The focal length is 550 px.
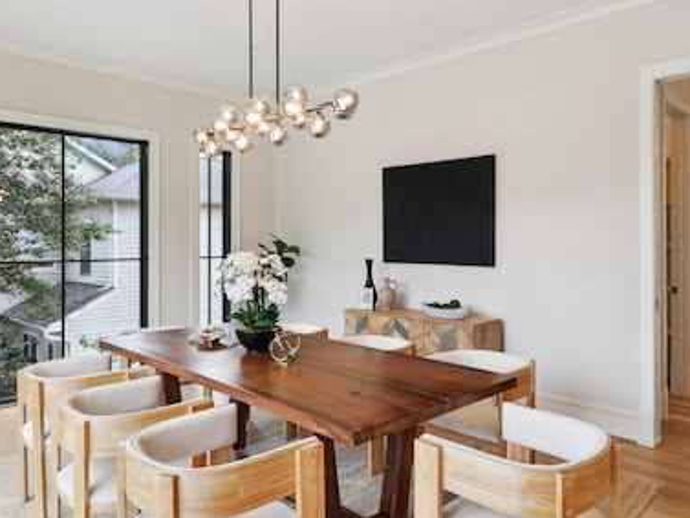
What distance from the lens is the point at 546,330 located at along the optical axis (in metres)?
3.87

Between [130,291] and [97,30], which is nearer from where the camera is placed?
[97,30]

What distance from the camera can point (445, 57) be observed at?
4.41m

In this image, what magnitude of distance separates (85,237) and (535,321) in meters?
3.78

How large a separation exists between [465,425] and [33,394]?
6.97 ft

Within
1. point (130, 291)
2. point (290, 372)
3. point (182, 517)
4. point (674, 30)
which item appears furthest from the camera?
point (130, 291)

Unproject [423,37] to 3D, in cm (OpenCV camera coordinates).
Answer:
(61, -169, 412)

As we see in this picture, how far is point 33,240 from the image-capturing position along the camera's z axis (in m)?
4.62

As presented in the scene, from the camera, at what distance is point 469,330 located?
3.92 m

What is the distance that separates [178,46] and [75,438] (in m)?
3.31

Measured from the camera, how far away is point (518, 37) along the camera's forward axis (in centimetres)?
391

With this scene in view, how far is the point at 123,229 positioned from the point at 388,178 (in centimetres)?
245

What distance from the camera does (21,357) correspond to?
465 centimetres

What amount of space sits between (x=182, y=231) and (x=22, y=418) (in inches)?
108

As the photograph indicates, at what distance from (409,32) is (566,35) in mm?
1118

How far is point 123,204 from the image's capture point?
5.12 m

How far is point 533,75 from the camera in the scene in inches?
152

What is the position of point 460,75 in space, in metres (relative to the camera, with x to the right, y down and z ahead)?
(0.93, -1.47, 4.33)

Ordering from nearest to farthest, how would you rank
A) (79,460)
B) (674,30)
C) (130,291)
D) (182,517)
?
(182,517) < (79,460) < (674,30) < (130,291)

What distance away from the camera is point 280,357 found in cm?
278

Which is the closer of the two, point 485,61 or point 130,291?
point 485,61

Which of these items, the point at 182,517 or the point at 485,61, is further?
the point at 485,61

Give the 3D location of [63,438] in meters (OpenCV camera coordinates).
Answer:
(-1.05, 0.67, 2.14)
